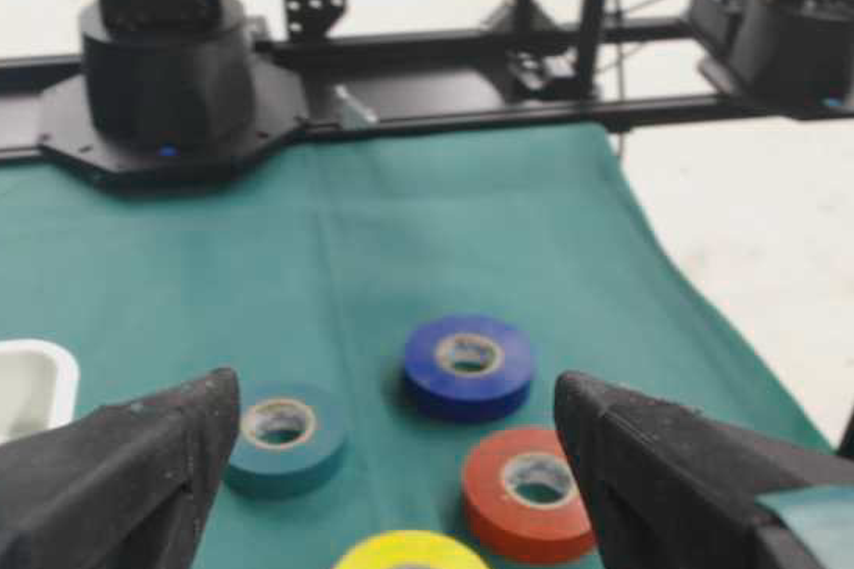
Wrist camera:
- From this photo, how wide is the blue roll at (469, 367)? A rough figure will do. Say it as you would aloud.
- seventy-three millimetres
